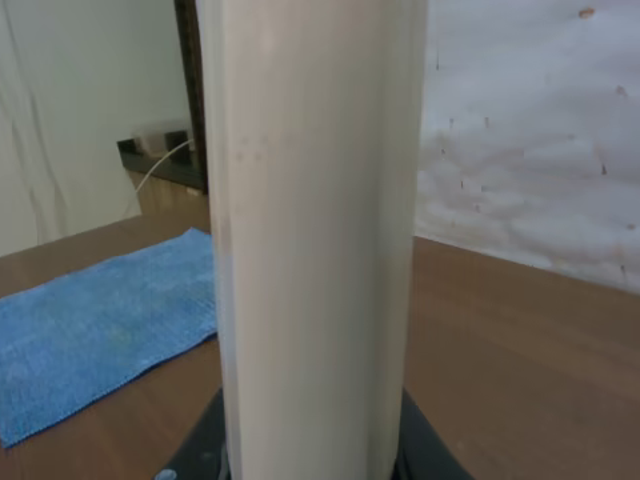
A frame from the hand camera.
Q: Distance of the spot at 214,368 from the lens?
A: 37.4 cm
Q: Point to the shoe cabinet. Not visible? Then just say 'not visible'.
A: not visible
Q: Give the depth of the cloth seen at 98,340 relative to the camera. Not visible? Then just say 'not visible'.
A: 42.8 cm
Q: What distance is the spot at 138,83 from the camera at?
A: 152.7 cm
